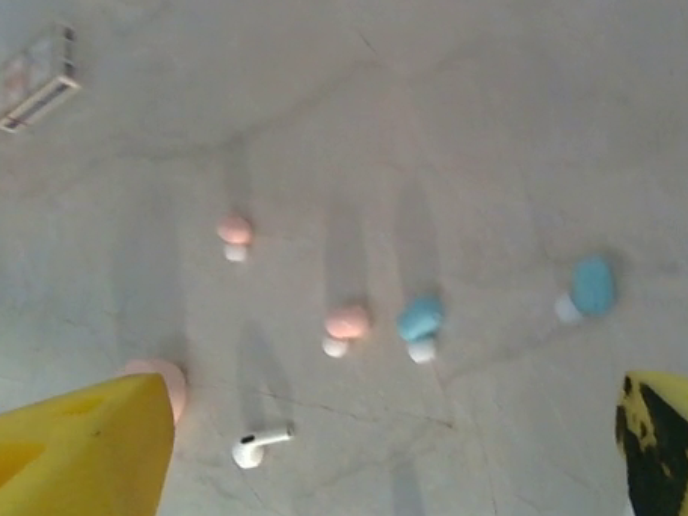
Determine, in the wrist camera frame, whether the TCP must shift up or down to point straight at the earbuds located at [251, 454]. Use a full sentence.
In image space, the end effector points at the earbuds located at [251, 454] after moving down.
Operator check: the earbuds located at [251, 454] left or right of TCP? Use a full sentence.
Horizontally, the earbuds located at [251, 454] is offset from the gripper to the left.
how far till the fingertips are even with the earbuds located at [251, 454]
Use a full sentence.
Measured along the approach axis, the fingertips are short of the earbuds located at [251, 454] by 13 centimeters.
